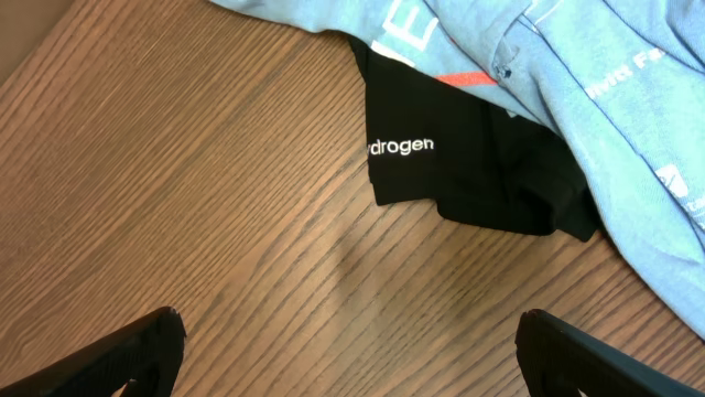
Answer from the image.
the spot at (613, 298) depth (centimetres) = 21
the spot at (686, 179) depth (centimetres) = 18
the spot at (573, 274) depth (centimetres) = 21
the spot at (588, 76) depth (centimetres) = 19
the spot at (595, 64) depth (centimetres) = 19
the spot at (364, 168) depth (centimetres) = 24
